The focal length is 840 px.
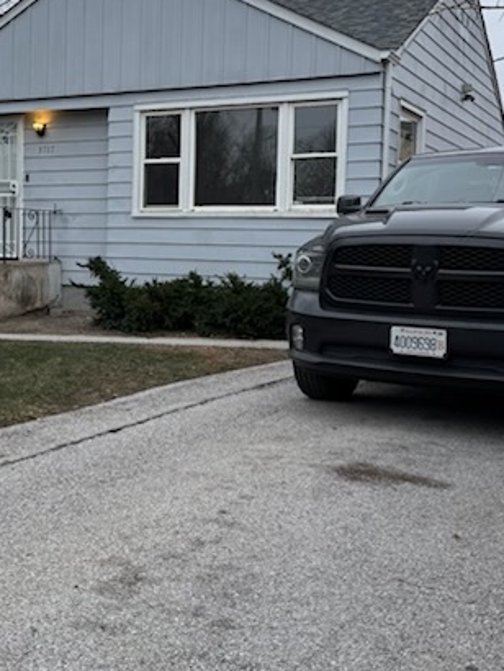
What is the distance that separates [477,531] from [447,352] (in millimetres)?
1570

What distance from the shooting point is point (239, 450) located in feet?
15.5

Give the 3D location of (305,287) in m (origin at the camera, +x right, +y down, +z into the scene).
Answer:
(0.35, -0.33, 5.61)

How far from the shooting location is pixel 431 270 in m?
5.09

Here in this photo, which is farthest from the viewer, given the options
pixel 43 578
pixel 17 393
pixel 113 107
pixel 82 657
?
pixel 113 107

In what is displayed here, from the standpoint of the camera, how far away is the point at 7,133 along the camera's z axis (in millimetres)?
12611

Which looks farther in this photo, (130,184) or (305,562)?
(130,184)

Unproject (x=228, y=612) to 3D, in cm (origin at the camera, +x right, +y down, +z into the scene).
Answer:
(-8, 88, 276)

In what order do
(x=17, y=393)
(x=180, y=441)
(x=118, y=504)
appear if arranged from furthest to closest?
(x=17, y=393) > (x=180, y=441) > (x=118, y=504)

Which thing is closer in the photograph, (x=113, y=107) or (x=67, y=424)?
(x=67, y=424)

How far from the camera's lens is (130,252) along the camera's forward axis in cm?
1168

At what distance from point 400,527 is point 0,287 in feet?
28.1

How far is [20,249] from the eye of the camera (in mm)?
12458

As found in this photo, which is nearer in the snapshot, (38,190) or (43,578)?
(43,578)

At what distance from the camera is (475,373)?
4959 mm

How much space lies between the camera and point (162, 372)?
23.7 feet

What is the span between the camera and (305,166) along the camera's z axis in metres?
10.6

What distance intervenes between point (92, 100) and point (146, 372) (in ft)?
19.4

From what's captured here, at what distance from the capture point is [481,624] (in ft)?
9.08

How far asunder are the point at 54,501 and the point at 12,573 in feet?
2.65

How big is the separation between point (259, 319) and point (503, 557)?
6.62 m

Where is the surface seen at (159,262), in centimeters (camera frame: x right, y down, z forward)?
(-128, -101, 1149)

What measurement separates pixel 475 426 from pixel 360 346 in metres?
0.90
